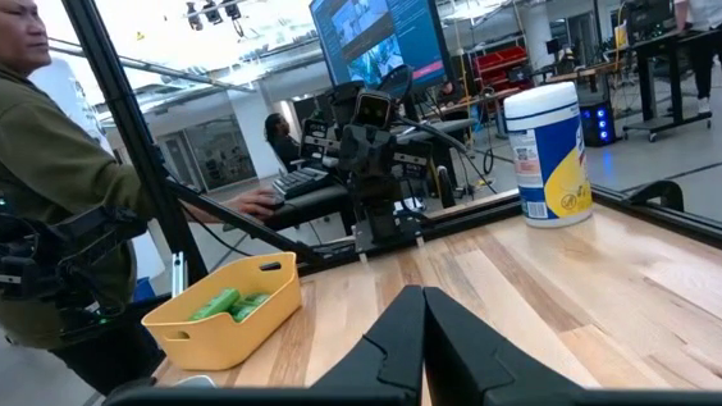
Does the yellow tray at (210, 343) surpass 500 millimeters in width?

No

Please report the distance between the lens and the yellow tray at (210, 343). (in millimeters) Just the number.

498

